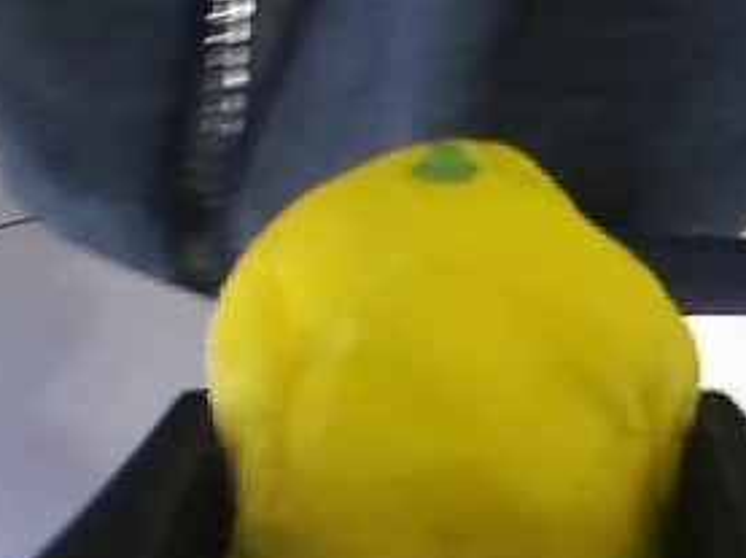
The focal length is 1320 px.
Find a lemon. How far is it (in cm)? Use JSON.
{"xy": [453, 521], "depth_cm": 10.1}
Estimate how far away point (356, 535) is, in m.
0.102
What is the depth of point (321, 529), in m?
0.102
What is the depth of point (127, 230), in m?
0.230
